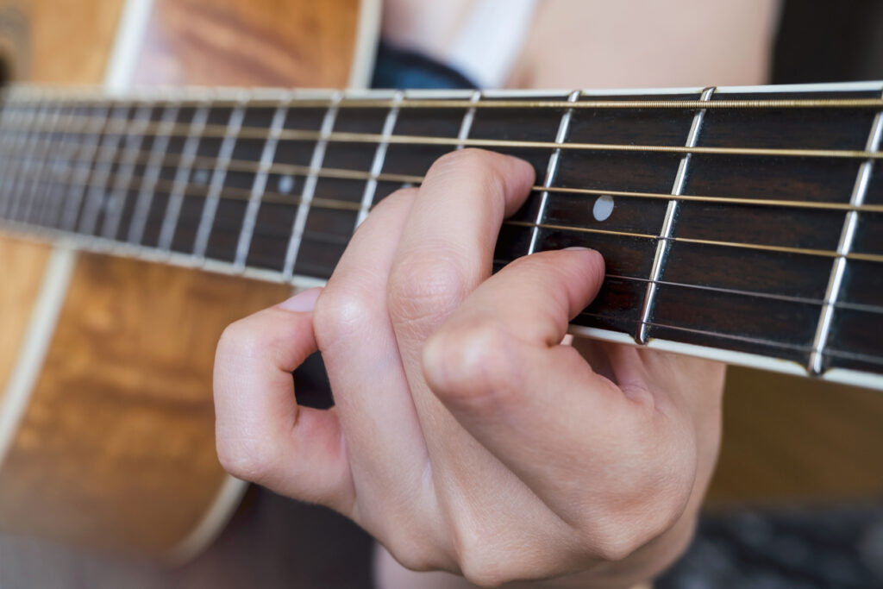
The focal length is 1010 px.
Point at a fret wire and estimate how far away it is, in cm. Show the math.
Position in the image: (668, 223)
Edges: (636, 341), (707, 87)
Size in pixels = √((707 - 636)² + (341 - 87)²) = 264 px
True size ≈ 4.4 cm
Depth = focal length × true size / size in pixels = 1010 × 4.4 / 264 = 16.8 cm
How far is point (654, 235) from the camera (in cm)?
17.0
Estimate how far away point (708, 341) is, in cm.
16.3
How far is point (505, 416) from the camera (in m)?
0.159
